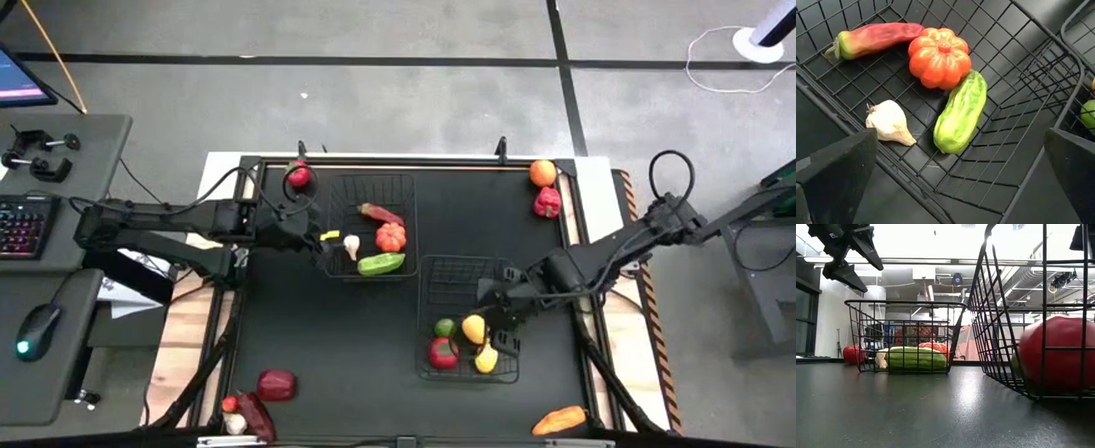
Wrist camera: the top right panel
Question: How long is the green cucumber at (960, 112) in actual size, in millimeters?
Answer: 113 mm.

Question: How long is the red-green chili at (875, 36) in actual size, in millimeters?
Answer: 125 mm.

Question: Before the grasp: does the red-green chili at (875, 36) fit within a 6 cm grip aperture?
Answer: Yep.

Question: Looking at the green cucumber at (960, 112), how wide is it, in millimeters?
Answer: 44 mm.

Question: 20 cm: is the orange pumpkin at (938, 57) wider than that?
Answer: Nope.

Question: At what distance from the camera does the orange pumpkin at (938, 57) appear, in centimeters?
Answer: 26.6 cm.

